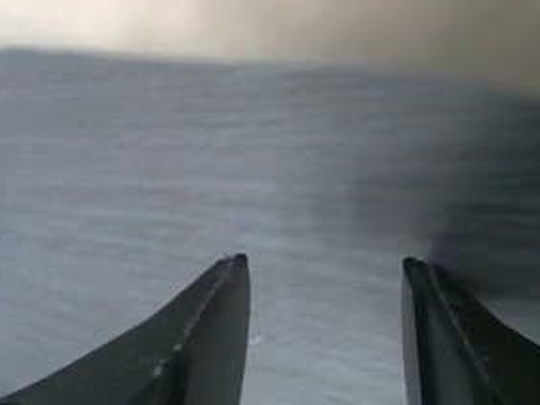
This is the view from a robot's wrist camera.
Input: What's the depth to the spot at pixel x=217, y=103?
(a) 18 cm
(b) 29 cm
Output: (a) 18 cm
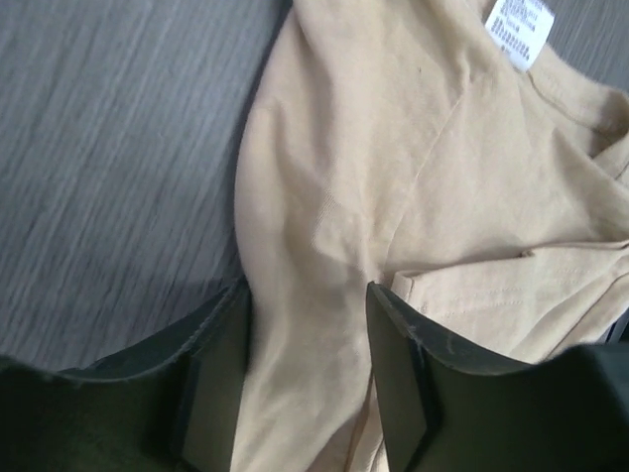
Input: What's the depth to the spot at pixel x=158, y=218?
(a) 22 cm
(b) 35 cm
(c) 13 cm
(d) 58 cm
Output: (c) 13 cm
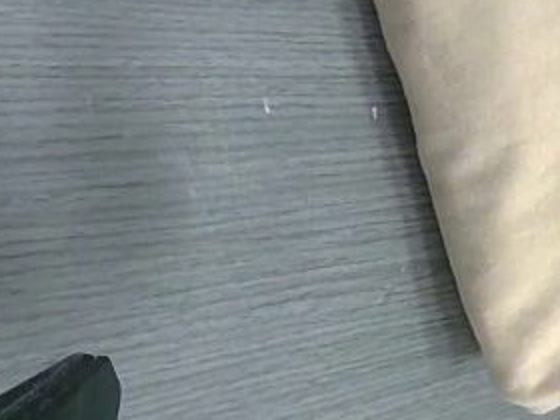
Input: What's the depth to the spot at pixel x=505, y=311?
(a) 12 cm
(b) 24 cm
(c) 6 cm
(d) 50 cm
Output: (b) 24 cm
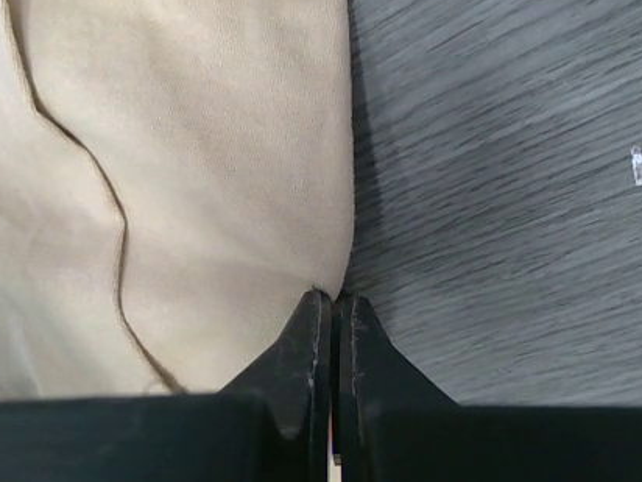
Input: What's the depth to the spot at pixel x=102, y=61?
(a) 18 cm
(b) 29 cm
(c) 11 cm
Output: (a) 18 cm
